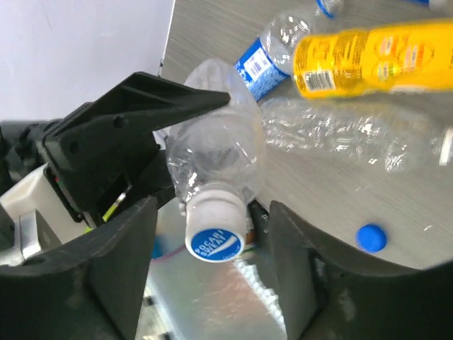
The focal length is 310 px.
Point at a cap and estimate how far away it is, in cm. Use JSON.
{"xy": [216, 210], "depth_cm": 14.4}
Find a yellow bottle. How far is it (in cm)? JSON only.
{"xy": [452, 54], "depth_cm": 22.3}
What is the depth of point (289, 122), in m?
0.362
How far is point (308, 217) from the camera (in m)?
0.409
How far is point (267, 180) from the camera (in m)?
0.464
